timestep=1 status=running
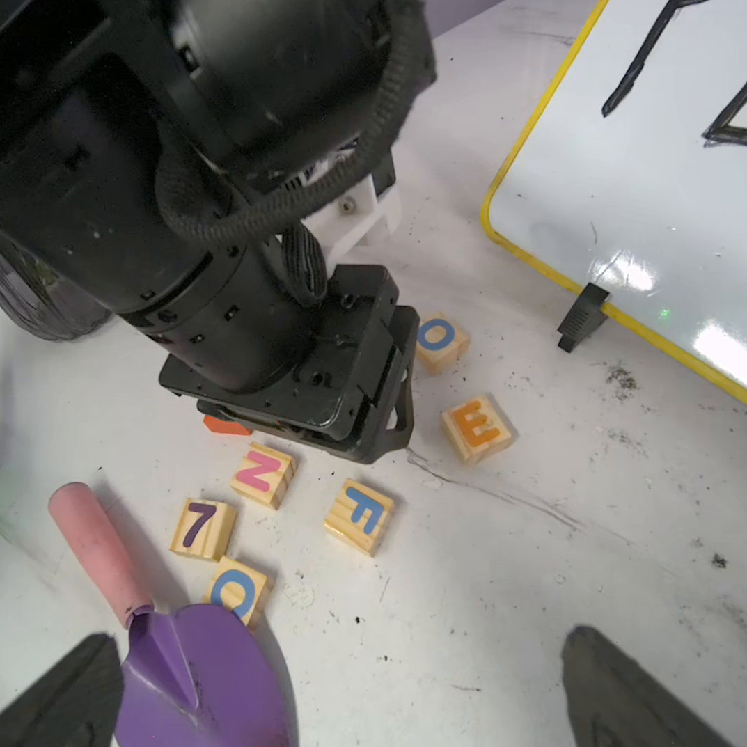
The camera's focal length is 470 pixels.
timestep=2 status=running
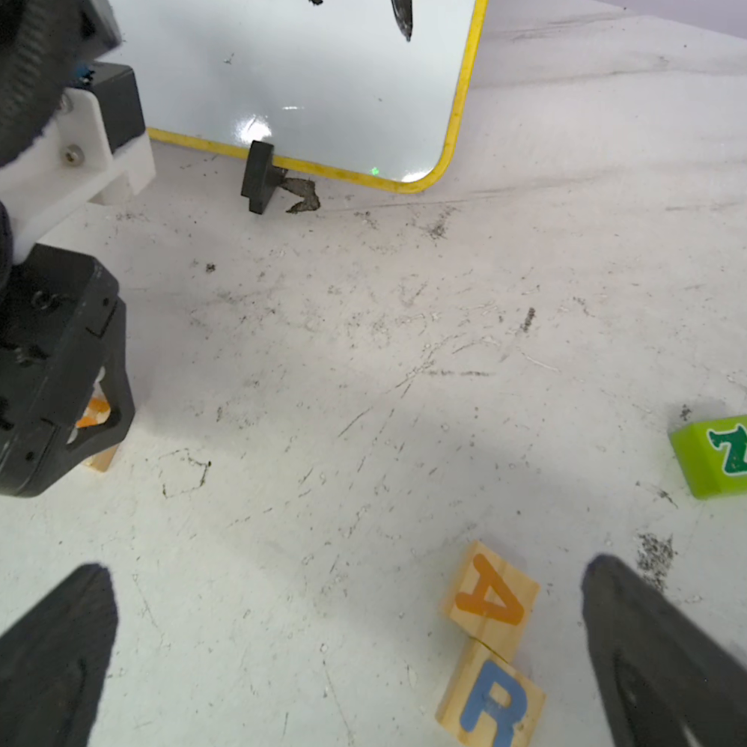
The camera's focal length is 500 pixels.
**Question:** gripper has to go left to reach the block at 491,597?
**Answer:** nope

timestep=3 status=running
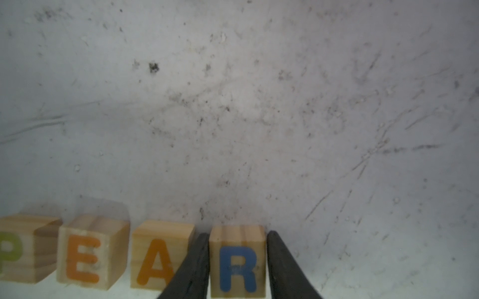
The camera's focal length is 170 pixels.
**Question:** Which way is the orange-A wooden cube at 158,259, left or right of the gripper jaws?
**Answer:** left

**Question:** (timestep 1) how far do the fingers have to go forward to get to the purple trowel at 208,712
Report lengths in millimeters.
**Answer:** 69

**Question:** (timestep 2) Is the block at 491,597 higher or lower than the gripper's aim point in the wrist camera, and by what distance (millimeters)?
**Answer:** 102 down

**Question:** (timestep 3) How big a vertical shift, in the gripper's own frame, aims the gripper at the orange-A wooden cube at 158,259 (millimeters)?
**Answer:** 3 down

